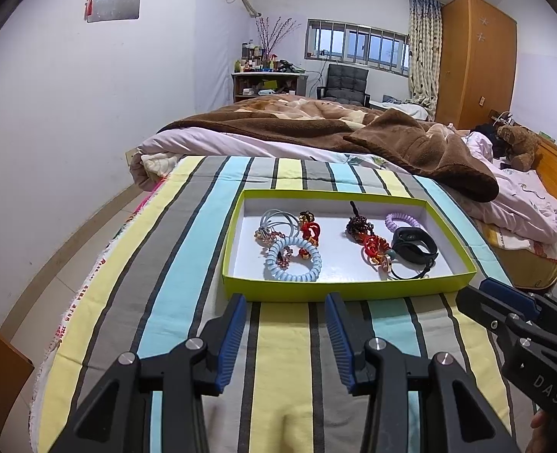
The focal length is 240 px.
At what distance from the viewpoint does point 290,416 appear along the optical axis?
0.13 meters

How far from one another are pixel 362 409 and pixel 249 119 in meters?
0.82

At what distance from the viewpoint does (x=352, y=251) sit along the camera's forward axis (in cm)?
26.3

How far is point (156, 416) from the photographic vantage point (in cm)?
11.2

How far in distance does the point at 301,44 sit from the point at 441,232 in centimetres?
279.4

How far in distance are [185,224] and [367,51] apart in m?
2.86

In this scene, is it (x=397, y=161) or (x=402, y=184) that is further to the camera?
(x=397, y=161)

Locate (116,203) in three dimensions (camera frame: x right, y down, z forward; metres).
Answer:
(-0.988, -0.155, 1.183)

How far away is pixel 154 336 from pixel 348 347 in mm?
172

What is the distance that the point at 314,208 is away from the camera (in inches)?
12.48

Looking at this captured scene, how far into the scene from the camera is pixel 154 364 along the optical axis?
2.54 inches

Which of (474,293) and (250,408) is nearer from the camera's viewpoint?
(474,293)

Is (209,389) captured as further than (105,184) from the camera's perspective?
No

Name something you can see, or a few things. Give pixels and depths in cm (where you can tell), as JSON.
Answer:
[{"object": "striped cloth", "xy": [280, 376], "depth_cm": 15.3}, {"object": "light-blue coil band", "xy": [293, 262]}, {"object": "black fitness band", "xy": [415, 244]}, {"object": "purple coil band", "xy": [401, 221]}, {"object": "brown blanket", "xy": [402, 139], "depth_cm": 67.5}, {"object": "lime-green shallow tray", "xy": [341, 286]}]

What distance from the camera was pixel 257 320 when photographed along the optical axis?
192 millimetres

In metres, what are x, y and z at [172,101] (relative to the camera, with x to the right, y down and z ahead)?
(-0.782, -0.930, 1.434)

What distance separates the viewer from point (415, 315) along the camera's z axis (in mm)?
193

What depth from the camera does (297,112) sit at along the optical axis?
1013 millimetres
